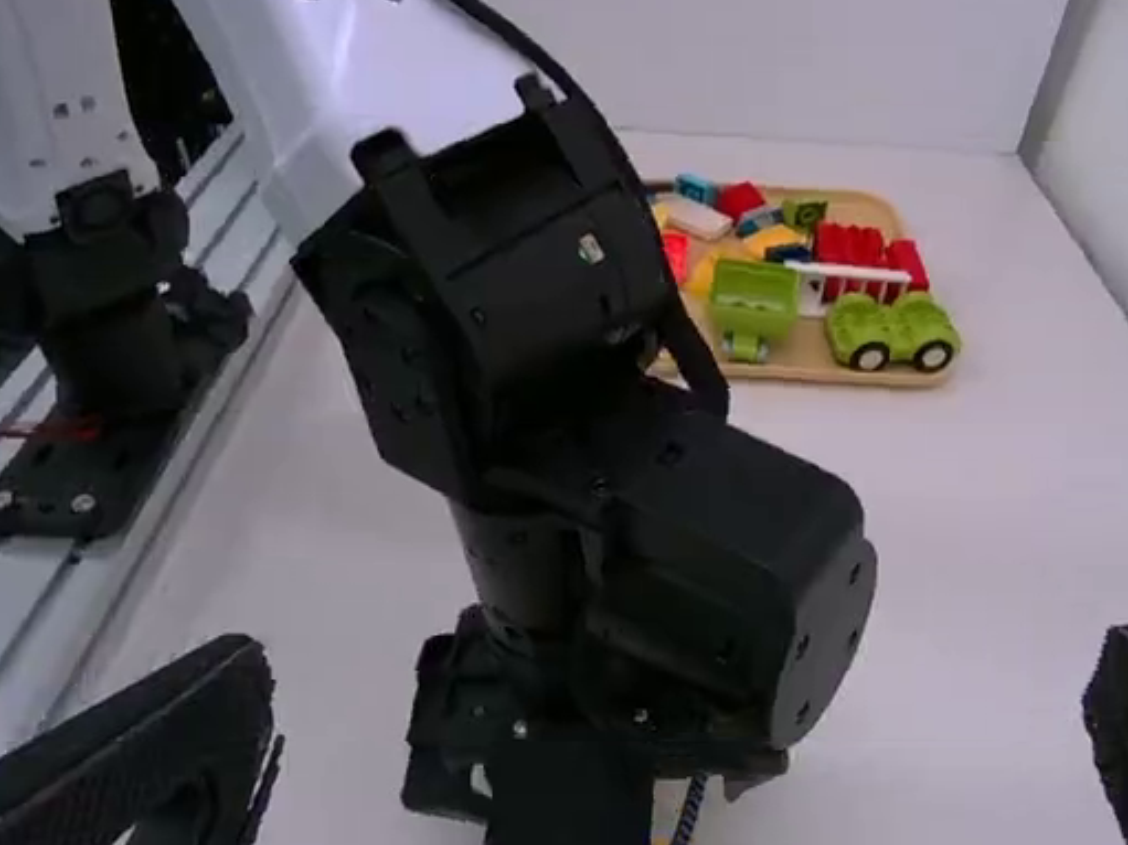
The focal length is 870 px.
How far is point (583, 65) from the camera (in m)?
0.874
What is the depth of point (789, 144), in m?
0.918
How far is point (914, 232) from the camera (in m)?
0.802
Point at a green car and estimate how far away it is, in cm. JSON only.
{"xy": [910, 332], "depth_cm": 63.3}
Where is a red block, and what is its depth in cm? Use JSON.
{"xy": [738, 197], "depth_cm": 76.9}
